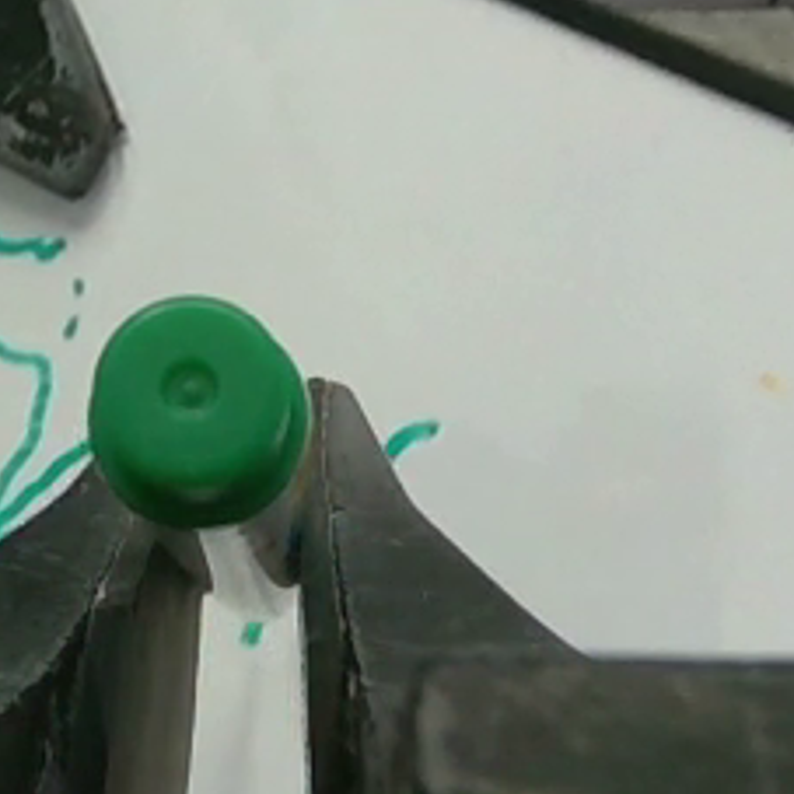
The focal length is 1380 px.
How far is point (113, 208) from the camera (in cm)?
21.4
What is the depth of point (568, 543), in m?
0.190
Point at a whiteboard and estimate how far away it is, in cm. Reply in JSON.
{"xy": [760, 397], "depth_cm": 18.9}
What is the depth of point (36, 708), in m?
0.067
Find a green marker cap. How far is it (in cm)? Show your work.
Position in the image: (194, 397)
Opposite edges: (199, 299), (199, 526)
Size in the image = 526 - 299 = 227 px
Real size ≈ 1.6 cm
Distance = focal length · real size / size in the image = 1380 · 1.6 / 227 = 9.7 cm
